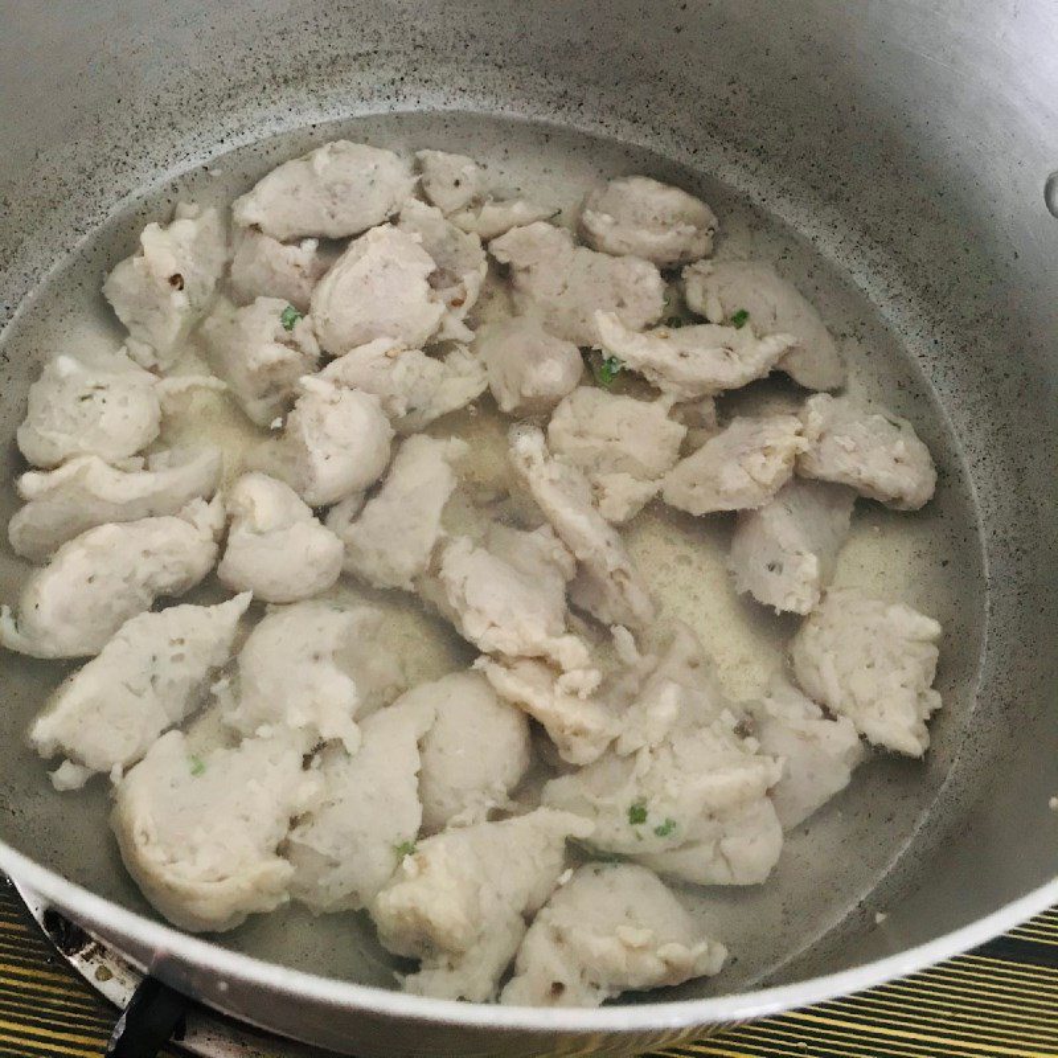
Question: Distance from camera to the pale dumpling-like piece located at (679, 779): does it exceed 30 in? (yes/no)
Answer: No

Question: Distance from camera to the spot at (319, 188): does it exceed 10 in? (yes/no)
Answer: Yes

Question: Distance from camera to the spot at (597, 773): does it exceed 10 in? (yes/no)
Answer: Yes

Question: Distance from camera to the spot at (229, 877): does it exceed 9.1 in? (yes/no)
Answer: Yes

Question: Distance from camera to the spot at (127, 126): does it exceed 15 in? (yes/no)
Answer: Yes

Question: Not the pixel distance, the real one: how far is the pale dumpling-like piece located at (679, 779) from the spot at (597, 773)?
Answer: They're about 20 mm apart.

